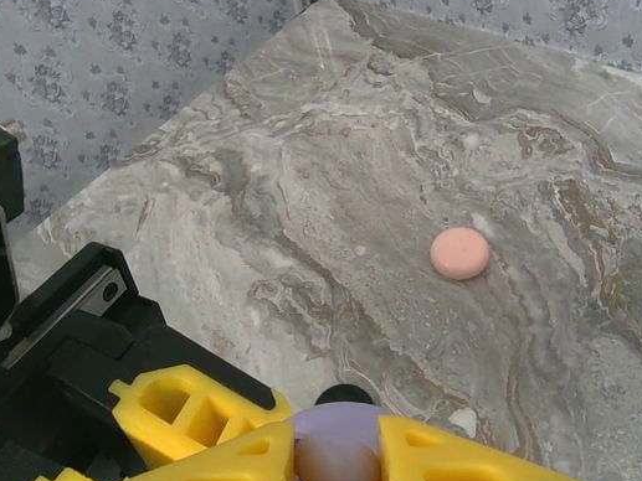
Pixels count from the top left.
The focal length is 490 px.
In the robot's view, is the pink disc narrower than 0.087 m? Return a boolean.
true

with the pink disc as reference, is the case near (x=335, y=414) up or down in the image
down

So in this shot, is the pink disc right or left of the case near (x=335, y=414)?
right

